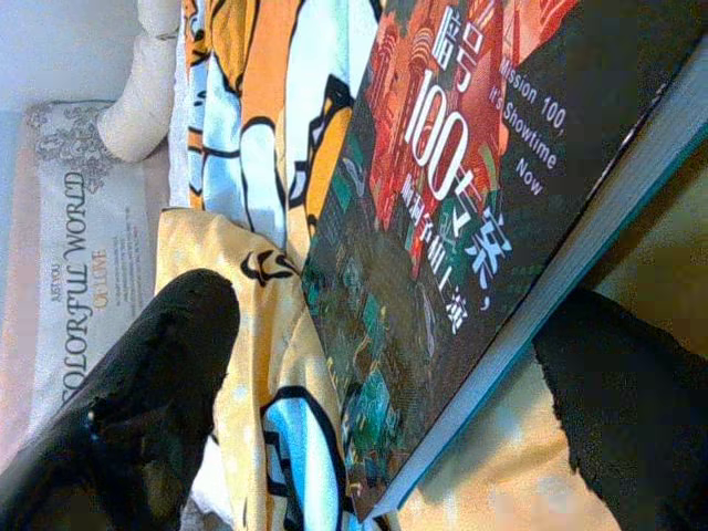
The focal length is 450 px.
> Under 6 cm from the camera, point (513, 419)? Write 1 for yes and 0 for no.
0
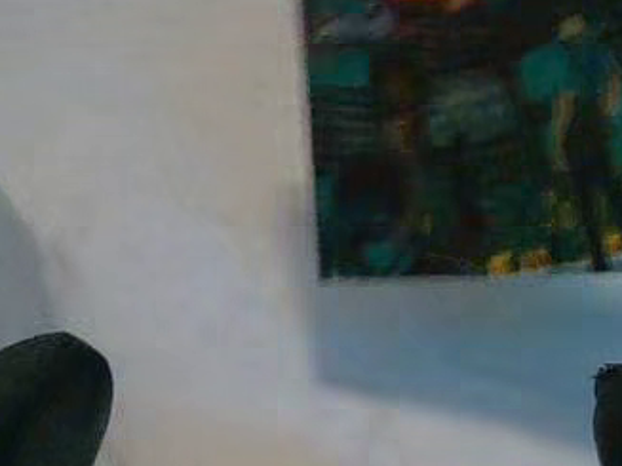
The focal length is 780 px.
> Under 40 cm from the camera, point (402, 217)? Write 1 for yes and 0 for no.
1
